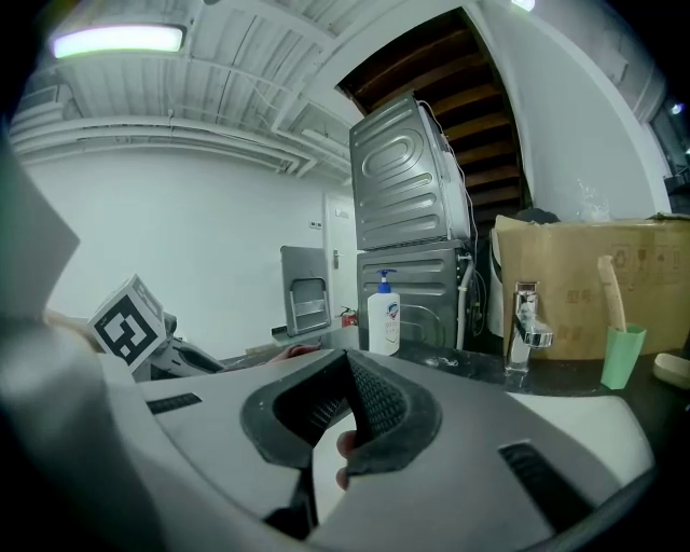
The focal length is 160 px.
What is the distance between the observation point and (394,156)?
0.69m

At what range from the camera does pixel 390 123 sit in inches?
26.64

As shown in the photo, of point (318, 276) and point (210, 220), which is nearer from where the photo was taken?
point (210, 220)

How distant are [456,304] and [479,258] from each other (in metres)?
1.13

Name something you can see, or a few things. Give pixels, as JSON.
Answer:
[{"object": "chrome tap", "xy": [525, 322]}, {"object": "green plastic cup", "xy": [619, 357]}]

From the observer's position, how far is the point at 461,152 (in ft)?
4.08

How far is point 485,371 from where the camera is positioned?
0.737 ft

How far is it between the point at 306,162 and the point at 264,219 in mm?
1001

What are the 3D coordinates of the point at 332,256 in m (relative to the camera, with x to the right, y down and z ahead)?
(-0.222, -0.211, 2.645)

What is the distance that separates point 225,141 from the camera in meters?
1.26

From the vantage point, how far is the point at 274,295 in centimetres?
195.7

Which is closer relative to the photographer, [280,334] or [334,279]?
[280,334]

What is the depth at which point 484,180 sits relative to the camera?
4.204 feet

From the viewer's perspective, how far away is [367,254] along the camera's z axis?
850mm

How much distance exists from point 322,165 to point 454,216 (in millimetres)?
2519

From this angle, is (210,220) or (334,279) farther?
(334,279)

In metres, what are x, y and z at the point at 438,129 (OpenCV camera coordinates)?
(0.552, -0.835, 0.724)

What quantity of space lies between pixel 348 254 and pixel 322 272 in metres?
0.79
